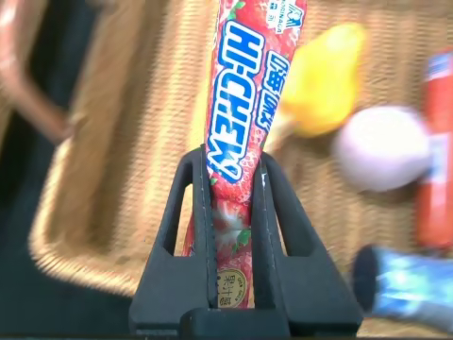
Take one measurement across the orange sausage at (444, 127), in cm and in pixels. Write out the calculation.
True span ~ 16.3 cm
Edges: (436, 249), (450, 52)
Span in the image = sqrt((450 - 436)**2 + (249 - 52)**2) = 197 px
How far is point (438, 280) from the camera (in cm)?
20.1
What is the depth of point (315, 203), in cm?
26.1
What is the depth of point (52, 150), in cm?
28.6
